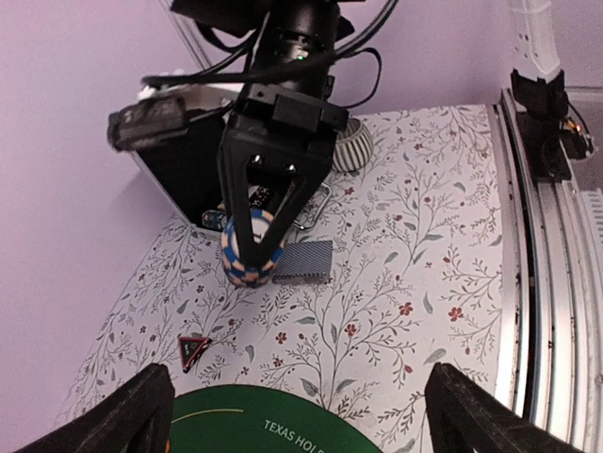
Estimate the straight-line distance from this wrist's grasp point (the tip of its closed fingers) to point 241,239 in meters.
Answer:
0.111

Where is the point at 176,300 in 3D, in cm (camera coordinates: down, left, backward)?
(14.2, 22.1, -54.4)

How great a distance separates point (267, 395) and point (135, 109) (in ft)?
1.142

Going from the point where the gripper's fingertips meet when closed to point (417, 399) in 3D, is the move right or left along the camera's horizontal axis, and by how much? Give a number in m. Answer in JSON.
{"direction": "right", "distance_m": 0.127}

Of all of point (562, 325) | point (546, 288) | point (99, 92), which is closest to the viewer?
point (562, 325)

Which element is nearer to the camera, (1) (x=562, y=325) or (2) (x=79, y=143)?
(1) (x=562, y=325)

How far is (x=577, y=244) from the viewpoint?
1.015ft

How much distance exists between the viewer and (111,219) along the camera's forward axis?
61.5 centimetres

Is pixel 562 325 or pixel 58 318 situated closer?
pixel 562 325

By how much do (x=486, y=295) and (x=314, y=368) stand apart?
0.228 m

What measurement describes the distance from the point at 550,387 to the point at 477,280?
0.161 meters

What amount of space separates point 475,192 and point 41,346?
0.824m

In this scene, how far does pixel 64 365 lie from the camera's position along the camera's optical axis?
0.491 meters

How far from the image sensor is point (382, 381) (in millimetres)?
322

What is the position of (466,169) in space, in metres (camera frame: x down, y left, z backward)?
(-0.088, -0.279, -0.480)

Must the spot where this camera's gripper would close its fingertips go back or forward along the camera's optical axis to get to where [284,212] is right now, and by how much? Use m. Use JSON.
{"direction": "forward", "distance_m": 0.100}

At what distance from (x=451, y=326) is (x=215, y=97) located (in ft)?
1.102

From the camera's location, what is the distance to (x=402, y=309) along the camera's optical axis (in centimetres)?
37.3

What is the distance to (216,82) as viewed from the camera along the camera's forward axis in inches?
6.79

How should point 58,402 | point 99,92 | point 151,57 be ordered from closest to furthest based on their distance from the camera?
point 58,402 < point 99,92 < point 151,57

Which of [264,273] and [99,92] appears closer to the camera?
[264,273]

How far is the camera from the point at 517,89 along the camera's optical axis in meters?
0.382

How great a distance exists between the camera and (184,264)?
0.605 metres

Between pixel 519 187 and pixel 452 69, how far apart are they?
0.333 m

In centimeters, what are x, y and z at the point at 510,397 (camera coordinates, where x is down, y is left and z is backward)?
(18.7, -22.6, -25.7)

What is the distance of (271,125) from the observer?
6.90 inches

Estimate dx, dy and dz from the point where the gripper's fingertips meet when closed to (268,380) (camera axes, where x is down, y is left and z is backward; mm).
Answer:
(150, 38, -282)
